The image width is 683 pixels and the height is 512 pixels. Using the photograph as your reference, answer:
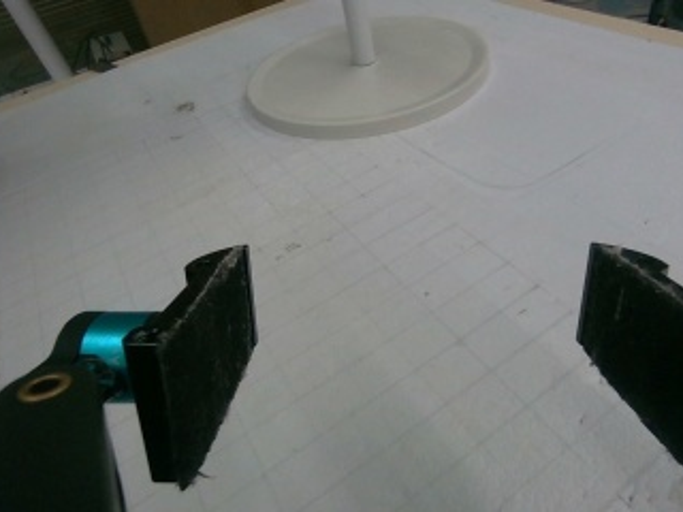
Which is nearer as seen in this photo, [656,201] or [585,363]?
[585,363]

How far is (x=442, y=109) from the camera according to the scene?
12.96 inches

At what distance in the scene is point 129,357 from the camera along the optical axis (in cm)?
6.8

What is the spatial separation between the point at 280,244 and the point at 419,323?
9.7 cm

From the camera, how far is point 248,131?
371 mm

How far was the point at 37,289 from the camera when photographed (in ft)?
0.918

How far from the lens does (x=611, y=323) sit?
0.287 feet

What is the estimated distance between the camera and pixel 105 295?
0.864ft

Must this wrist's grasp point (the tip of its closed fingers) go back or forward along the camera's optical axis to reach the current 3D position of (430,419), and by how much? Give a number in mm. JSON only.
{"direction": "forward", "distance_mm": 63}

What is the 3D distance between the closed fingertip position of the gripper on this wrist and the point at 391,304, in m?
0.107

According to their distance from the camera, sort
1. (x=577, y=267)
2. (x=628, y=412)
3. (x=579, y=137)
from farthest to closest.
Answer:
(x=579, y=137) → (x=577, y=267) → (x=628, y=412)

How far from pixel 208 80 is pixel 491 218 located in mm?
342

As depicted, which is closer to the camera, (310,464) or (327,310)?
(310,464)

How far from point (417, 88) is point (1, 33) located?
3.288 m

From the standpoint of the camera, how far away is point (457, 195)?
264 millimetres

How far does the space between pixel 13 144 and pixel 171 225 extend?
10.10 inches

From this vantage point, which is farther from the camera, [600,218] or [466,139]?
[466,139]

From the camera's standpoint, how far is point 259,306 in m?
0.234

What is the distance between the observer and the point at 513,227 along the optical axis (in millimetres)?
237

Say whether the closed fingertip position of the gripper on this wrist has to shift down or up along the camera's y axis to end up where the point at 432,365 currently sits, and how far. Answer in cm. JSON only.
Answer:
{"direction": "down", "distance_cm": 3.7}

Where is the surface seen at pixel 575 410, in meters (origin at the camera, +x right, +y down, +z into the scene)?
(0.086, 0.057, 0.164)

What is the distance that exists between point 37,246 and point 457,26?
0.378 metres

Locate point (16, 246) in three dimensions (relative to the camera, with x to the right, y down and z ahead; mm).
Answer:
(-215, -6, 318)

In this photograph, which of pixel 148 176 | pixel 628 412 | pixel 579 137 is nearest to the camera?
pixel 628 412

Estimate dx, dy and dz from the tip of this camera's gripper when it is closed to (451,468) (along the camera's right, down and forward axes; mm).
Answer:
(23, 66, 48)

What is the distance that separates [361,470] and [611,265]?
11.8 centimetres

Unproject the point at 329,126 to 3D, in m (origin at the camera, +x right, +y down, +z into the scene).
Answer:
(-0.008, -0.092, 0.331)
